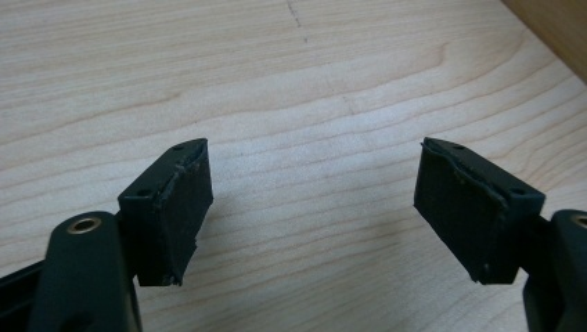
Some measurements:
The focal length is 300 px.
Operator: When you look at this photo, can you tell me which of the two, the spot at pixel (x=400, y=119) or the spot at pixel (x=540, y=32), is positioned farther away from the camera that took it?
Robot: In terms of distance to the camera, between the spot at pixel (x=400, y=119) and the spot at pixel (x=540, y=32) the larger belongs to the spot at pixel (x=540, y=32).
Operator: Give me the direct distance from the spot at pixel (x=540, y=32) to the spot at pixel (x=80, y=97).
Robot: Taking depth into account, the spot at pixel (x=540, y=32) and the spot at pixel (x=80, y=97) are 230 mm apart.
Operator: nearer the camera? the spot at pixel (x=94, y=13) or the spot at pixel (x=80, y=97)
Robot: Between the spot at pixel (x=94, y=13) and the spot at pixel (x=80, y=97), the one closer to the camera is the spot at pixel (x=80, y=97).
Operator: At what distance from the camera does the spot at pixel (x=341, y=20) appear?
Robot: The camera sees the spot at pixel (x=341, y=20) at a depth of 157 mm.
